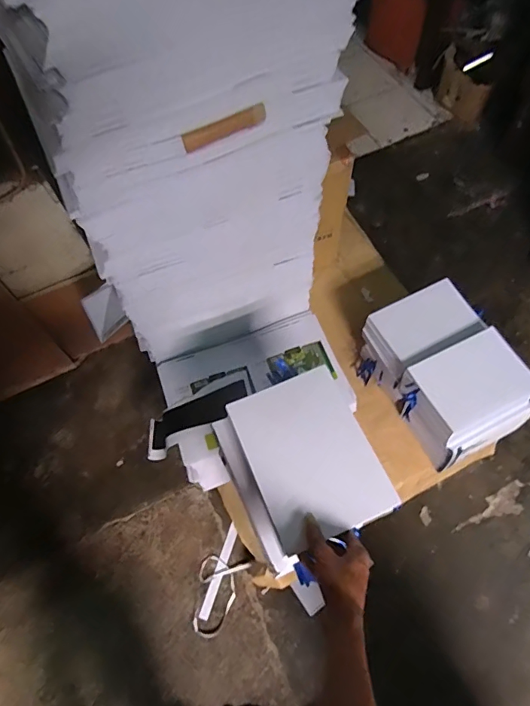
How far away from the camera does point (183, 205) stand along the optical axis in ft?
2.244

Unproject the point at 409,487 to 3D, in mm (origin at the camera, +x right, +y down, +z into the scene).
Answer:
(369, 342, 1143)

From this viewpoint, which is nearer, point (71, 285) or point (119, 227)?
point (119, 227)

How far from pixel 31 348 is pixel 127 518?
22.63 inches

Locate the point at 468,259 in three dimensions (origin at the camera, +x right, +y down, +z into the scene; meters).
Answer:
(0.710, -0.327, 1.568)

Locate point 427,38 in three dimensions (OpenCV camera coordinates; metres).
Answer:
(0.692, -1.340, 1.917)

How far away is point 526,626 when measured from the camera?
3.589 ft

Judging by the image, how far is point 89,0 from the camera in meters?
0.423

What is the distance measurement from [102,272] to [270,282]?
0.355m

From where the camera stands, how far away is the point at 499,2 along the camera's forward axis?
5.485 feet

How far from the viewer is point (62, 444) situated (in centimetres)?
134.9

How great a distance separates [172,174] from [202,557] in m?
0.969

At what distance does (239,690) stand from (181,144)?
116.3cm

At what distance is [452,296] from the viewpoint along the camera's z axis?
1.111 meters

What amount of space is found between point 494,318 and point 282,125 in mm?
1146

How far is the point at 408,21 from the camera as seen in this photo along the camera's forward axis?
1934 millimetres

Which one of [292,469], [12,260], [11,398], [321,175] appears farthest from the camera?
[11,398]

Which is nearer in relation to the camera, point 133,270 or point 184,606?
point 133,270

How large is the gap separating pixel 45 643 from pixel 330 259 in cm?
131.3

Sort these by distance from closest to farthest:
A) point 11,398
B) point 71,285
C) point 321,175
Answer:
point 321,175, point 71,285, point 11,398

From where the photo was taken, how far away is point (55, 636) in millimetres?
1133

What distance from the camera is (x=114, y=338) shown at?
150.1 centimetres

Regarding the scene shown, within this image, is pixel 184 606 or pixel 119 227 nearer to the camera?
pixel 119 227
